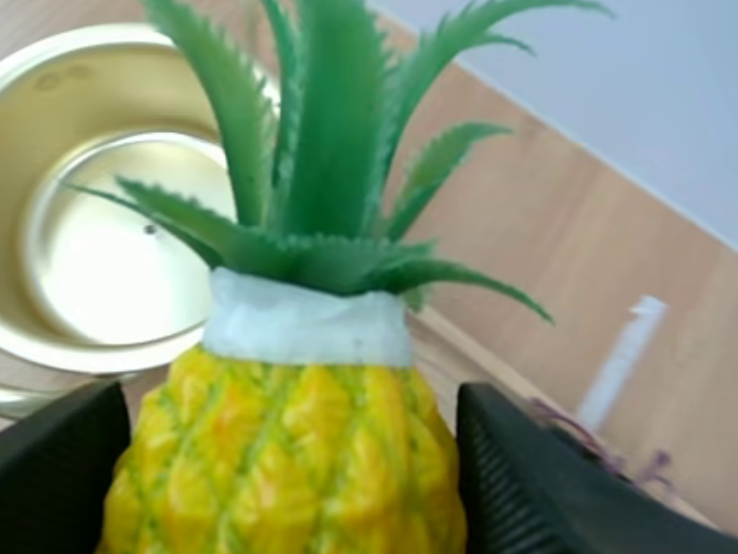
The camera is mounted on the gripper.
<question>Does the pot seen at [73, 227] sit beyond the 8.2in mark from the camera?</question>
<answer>yep</answer>
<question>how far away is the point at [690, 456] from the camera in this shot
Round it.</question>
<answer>14in</answer>
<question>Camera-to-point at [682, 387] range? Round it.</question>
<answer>14in</answer>
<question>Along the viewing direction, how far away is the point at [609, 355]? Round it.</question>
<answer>14in</answer>
